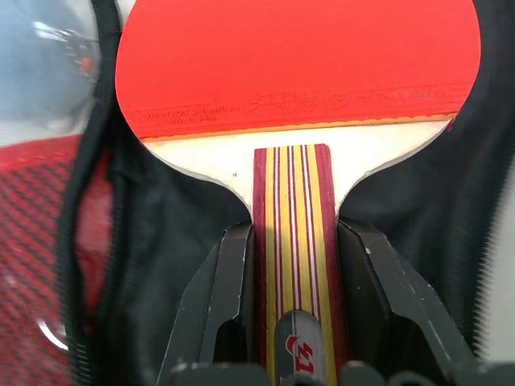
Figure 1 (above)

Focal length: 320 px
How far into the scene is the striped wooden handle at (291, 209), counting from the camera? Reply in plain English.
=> Along the camera's viewing axis, the striped wooden handle at (291, 209) is 0.091 meters out.
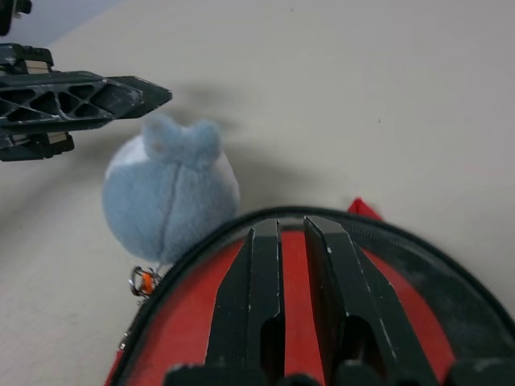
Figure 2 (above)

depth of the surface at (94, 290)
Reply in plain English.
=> The camera sees the surface at (94, 290) at a depth of 0.191 meters.
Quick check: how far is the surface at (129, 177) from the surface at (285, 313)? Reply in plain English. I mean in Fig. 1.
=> distance from the surface at (129, 177) to the surface at (285, 313) is roughly 0.088 meters
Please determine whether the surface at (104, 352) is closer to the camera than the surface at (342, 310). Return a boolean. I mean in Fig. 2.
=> False
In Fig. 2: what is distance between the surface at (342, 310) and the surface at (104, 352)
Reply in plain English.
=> The 3D distance between the surface at (342, 310) and the surface at (104, 352) comes to 0.156 meters.
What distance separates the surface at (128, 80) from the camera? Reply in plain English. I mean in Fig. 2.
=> The distance between the lens and the surface at (128, 80) is 0.165 meters.
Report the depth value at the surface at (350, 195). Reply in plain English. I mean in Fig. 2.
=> The estimated depth of the surface at (350, 195) from the camera is 0.198 meters.
